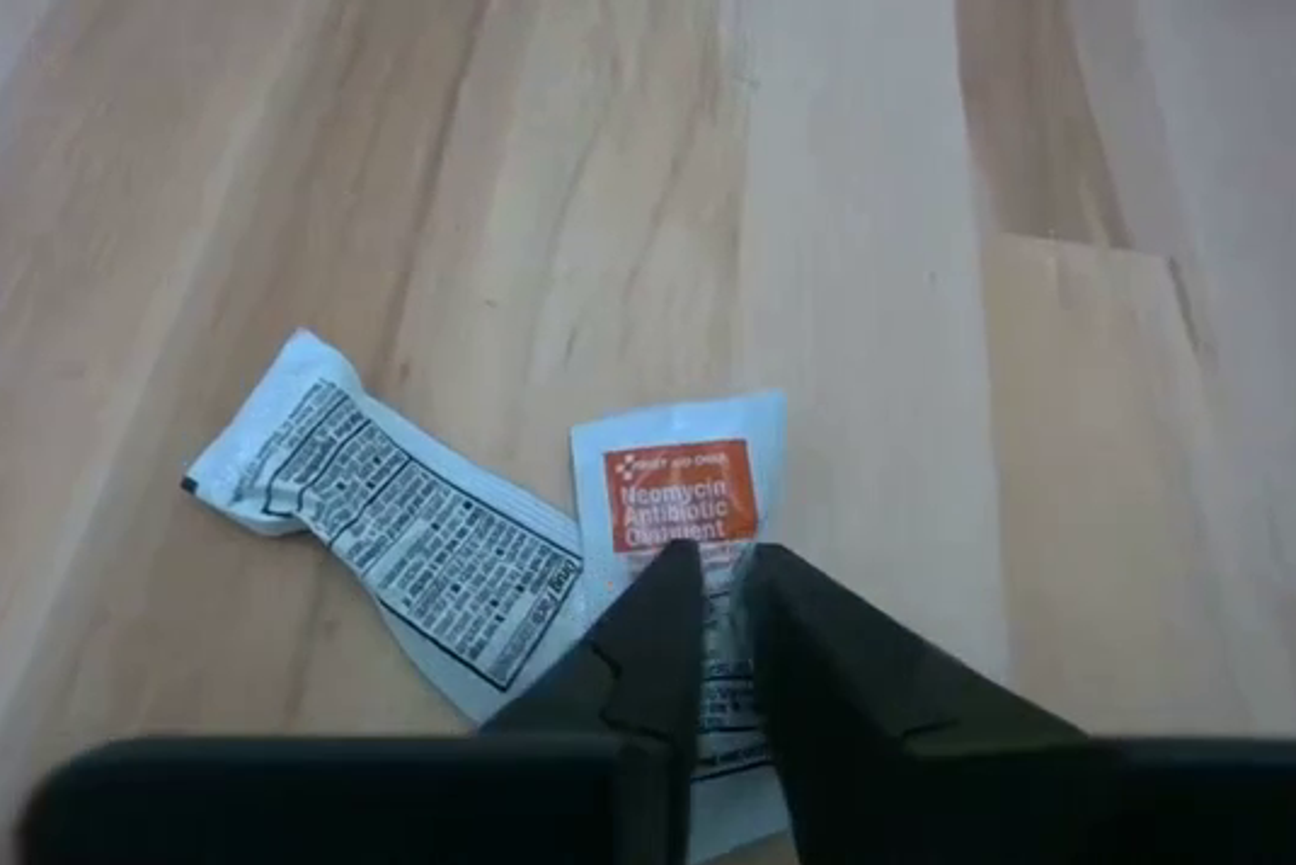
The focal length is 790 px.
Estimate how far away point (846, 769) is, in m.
0.070
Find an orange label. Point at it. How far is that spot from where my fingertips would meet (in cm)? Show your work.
Where the fingertips would meet: at (729, 572), depth ≈ 10.9 cm
Orange label: at (681, 485), depth ≈ 11.2 cm
Ahead = object depth - fingertip depth = 11.2 - 10.9 = 0.3 cm
Right of the fingertips ≈ -0.6 cm
Down from the fingertips ≈ -1.2 cm
Straight-line distance = sqrt(ahead^2 + right^2 + down^2) = sqrt(0.3^2 + (-0.6)^2 + (-1.2)^2) = 1.4 cm
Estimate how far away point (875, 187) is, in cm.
14.3
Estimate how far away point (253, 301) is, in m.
0.122
